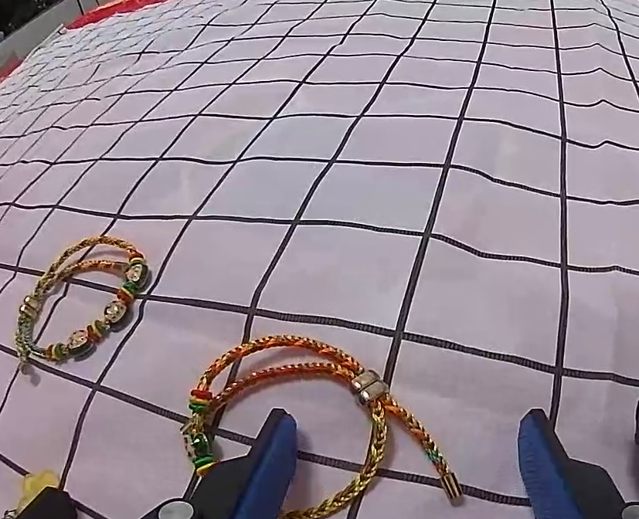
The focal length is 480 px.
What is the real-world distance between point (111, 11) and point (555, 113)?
28.46 inches

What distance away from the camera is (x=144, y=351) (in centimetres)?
15.0

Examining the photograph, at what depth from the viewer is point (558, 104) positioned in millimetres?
206

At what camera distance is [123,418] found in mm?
135

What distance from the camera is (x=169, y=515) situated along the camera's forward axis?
0.242ft

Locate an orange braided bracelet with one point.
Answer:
(318, 428)

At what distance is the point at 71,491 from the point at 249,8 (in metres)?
0.411

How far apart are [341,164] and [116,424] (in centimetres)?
13.0

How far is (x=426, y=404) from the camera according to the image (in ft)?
0.384

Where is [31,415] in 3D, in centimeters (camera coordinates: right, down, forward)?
(-10.8, 5.1, 14.3)

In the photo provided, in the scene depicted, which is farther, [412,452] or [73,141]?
[73,141]

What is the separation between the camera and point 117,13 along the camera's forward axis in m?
0.611

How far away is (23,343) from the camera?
16.6 centimetres

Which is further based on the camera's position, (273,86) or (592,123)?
(273,86)

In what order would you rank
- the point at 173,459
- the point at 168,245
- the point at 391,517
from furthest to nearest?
the point at 168,245, the point at 173,459, the point at 391,517

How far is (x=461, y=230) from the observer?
0.513 ft

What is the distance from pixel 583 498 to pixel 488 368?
5.3 centimetres

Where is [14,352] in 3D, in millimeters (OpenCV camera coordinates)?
(-128, 33, 165)
